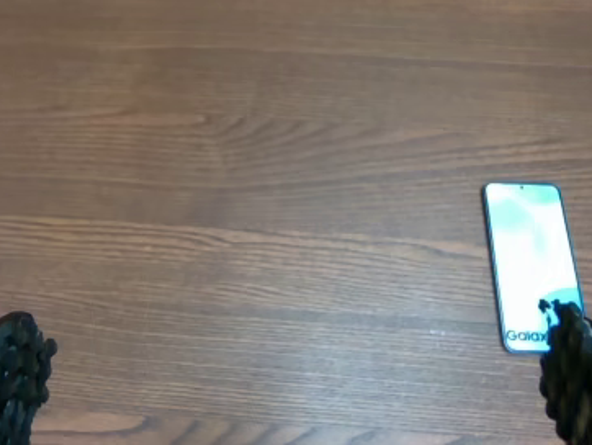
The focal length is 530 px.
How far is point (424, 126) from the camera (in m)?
0.56
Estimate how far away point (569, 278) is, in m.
0.48
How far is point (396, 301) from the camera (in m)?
0.47
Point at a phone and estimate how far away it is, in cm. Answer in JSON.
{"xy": [530, 239], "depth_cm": 49.7}
